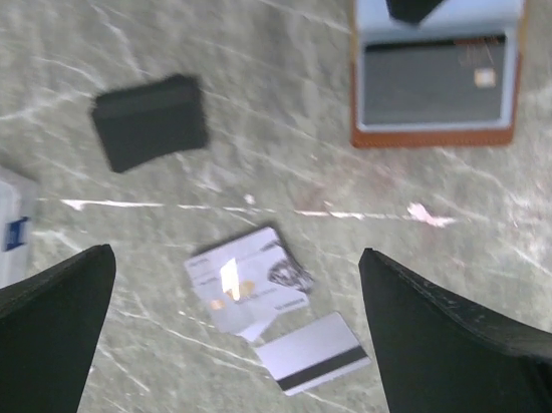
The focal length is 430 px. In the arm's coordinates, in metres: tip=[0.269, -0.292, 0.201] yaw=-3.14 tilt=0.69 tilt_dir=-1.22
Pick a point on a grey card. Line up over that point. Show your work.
Grey card: at (432, 84)
Spot straight below the gripper: (314, 173)
Error right in the picture ≈ 0.075 m
Error up in the picture ≈ 0.065 m
Picture right, in the arm's axes = (cos(yaw), sin(yaw)) = (cos(-3.14), sin(-3.14)) = (-1.000, -0.002)
Picture up, in the arm's axes = (-sin(yaw), cos(yaw)) = (0.002, -1.000)
Move = error right × picture right + error up × picture up = 0.075 × (-1.000, -0.002) + 0.065 × (0.002, -1.000) = (-0.075, -0.065) m
Goal = tip + move = (0.269, -0.292) + (-0.075, -0.065) = (0.194, -0.357) m
Length of the move = √((-0.075)² + (-0.065)²) = 0.099 m
Lined up already (within 0.02 m)? 0.099 ≥ 0.02, so no
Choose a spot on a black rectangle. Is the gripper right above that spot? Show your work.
Black rectangle: at (152, 120)
Spot straight below the gripper: (314, 173)
Error right in the picture ≈ -0.127 m
Error up in the picture ≈ 0.036 m
Picture right, in the arm's axes = (cos(yaw), sin(yaw)) = (cos(-3.14), sin(-3.14)) = (-1.000, -0.002)
Picture up, in the arm's axes = (-sin(yaw), cos(yaw)) = (0.002, -1.000)
Move = error right × picture right + error up × picture up = -0.127 × (-1.000, -0.002) + 0.036 × (0.002, -1.000) = (0.127, -0.036) m
Goal = tip + move = (0.269, -0.292) + (0.127, -0.036) = (0.396, -0.328) m
Length of the move = √(0.127² + (-0.036)²) = 0.132 m
Lined up (within 0.02 m)? 0.132 ≥ 0.02, so no
